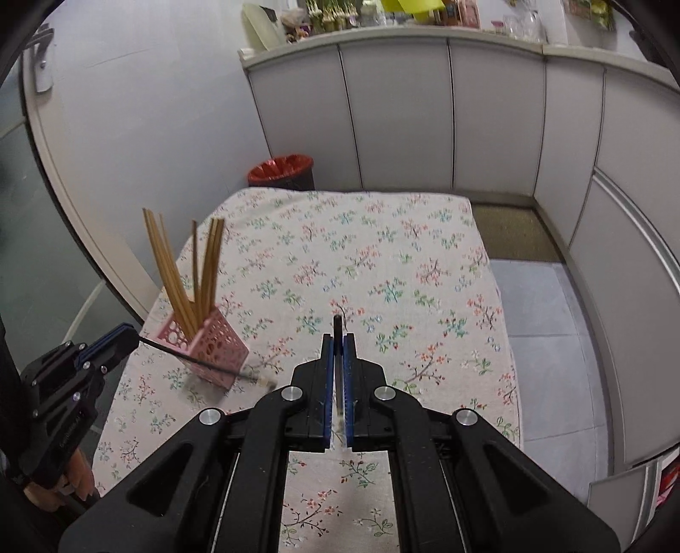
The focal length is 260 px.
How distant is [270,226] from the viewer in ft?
1.857

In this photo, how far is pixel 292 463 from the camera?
23.3cm

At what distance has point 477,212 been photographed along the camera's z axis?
3.341 ft

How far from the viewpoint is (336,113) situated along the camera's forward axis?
0.898 meters

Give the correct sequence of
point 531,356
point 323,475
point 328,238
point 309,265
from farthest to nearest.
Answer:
point 531,356, point 328,238, point 309,265, point 323,475

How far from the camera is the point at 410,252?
0.435m

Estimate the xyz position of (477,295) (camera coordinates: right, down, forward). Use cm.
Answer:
(20.2, 2.6, 34.7)

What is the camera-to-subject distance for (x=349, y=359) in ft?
0.329

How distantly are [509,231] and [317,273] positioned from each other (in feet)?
2.884

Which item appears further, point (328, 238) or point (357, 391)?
point (328, 238)

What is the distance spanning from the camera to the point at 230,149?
830 mm

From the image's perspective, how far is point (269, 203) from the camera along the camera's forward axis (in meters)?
0.613

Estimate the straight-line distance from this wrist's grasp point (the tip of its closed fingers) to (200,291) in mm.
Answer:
199

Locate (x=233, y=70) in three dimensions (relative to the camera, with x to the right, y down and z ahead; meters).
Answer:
(-0.422, -0.818, 0.725)

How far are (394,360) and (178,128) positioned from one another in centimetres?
82.3

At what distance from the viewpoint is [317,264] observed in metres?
0.454

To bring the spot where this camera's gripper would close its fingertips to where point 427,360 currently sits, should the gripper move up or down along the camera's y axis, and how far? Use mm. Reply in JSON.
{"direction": "down", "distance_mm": 64}

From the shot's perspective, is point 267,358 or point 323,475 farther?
point 267,358

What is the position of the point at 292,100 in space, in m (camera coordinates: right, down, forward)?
(-0.196, -0.728, 0.883)

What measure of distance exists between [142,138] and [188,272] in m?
0.407

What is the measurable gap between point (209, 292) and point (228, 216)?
1.307 ft

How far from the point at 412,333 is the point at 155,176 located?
72.4 cm

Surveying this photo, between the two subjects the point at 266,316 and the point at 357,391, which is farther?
the point at 266,316

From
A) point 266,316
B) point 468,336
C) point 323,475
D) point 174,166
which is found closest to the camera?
point 323,475

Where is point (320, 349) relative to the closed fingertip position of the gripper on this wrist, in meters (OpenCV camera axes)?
(-0.027, 0.057, 0.210)

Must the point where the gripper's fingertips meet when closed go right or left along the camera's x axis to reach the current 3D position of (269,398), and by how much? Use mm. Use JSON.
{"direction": "left", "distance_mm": 24}

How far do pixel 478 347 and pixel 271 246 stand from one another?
41.2cm
